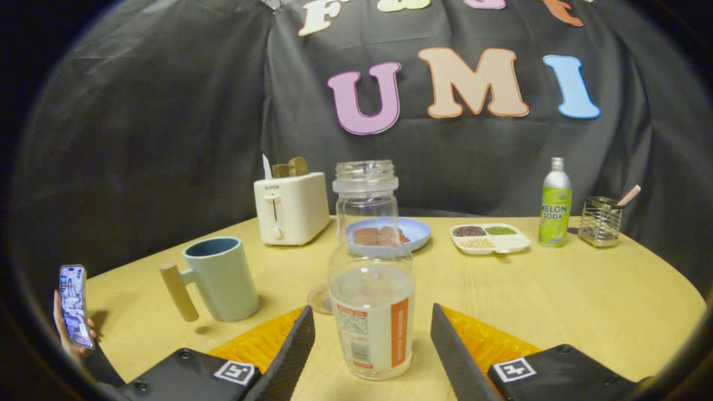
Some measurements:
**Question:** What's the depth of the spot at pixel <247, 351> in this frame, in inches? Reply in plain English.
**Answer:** The spot at pixel <247, 351> appears at a camera distance of 3.3 in.

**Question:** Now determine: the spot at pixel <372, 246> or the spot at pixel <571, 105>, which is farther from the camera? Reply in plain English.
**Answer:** Looking at the spot at pixel <372, 246> and the spot at pixel <571, 105>, the one further back is the spot at pixel <571, 105>.

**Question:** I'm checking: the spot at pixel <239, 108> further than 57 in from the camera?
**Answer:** nope

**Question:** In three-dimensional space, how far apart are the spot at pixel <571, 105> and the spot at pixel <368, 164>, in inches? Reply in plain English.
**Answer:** Measured in 3D, the distance from the spot at pixel <571, 105> to the spot at pixel <368, 164> is 34.7 in.

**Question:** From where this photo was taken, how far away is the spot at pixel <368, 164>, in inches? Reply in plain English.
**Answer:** The depth at the spot at pixel <368, 164> is 5.9 in.

